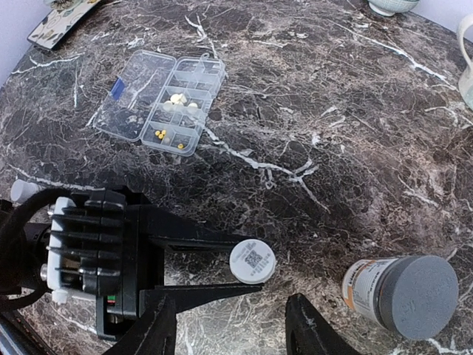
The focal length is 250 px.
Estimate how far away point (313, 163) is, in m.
0.249
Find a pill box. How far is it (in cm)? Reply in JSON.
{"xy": [134, 111], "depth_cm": 30.8}
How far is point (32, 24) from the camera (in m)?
0.466
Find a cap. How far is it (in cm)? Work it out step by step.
Location: (252, 258)
Endpoints: (230, 261), (276, 261)
Size in the image = 276 - 230 = 46 px
True size: about 2.6 cm
Depth = focal length * true size / size in the image = 250 * 2.6 / 46 = 14.1 cm
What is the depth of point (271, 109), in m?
0.276
